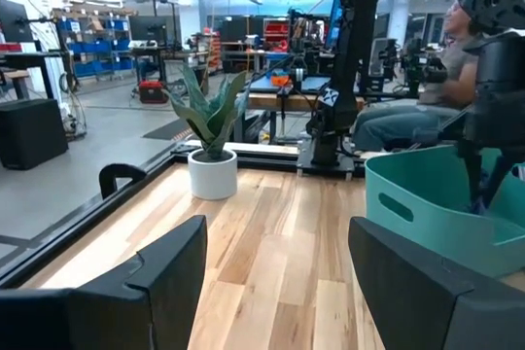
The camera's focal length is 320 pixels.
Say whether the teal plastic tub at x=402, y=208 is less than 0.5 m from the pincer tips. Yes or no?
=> Yes
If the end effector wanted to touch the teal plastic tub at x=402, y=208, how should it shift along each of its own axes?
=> Right by 0.175 m, down by 0.120 m and forward by 0.270 m
